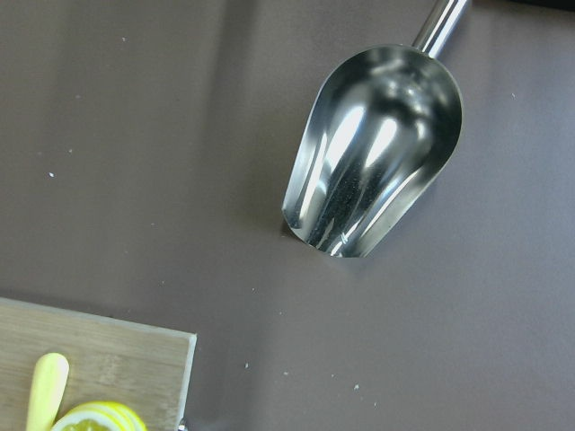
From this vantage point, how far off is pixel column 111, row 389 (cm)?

about 28.9 centimetres

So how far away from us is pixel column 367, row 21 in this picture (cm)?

about 31.9 centimetres

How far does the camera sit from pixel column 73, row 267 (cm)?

about 31.3 centimetres

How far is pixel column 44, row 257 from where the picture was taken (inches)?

about 12.4 inches

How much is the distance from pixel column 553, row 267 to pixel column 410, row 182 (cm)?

about 12.7 centimetres

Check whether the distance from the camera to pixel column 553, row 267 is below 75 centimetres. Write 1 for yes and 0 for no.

1

